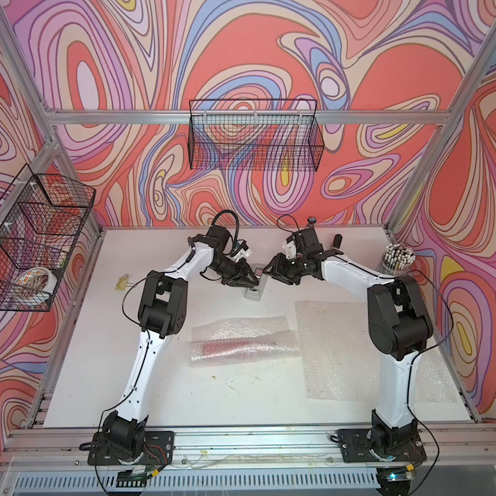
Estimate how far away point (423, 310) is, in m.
0.562
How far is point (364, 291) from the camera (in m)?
0.605
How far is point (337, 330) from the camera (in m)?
0.949
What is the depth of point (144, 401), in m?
0.655
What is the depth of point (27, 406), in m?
0.844
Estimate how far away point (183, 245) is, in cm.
83.4
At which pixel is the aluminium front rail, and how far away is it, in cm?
(303, 463), 73.4 cm
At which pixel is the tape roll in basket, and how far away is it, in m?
(33, 278), 0.736 m
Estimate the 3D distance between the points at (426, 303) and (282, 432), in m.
0.670
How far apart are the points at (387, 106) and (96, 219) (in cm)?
107.9
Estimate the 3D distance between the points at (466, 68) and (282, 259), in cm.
70.8
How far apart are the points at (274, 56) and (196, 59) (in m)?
0.207
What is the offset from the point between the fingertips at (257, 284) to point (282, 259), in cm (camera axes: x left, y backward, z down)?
-6.6, 8.7, -8.2
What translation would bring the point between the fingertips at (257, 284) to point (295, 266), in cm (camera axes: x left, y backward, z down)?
-9.4, 12.6, -6.2
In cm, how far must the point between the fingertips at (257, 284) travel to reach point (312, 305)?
19.2
